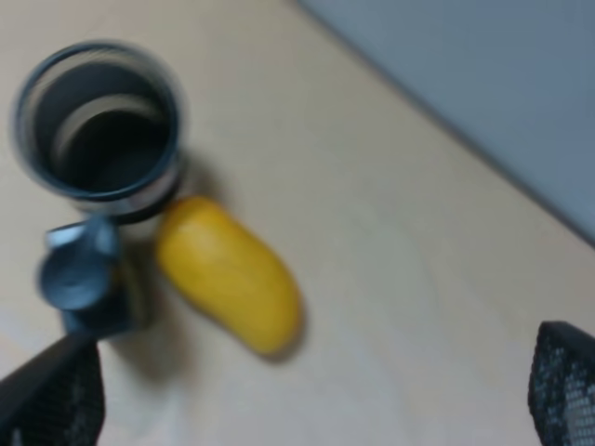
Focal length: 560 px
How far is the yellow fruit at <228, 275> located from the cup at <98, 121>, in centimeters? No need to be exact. 13
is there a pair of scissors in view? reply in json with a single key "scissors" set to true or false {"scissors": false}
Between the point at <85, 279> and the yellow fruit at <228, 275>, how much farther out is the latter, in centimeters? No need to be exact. 7
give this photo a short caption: yellow object beside a dark cup
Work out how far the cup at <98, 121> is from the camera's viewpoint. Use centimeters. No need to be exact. 37
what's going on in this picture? a blurry view from above of a rounded yellow object, a dark open cup and a small dark blue item on a light beige surface, with black gripper tips at the lower corners.
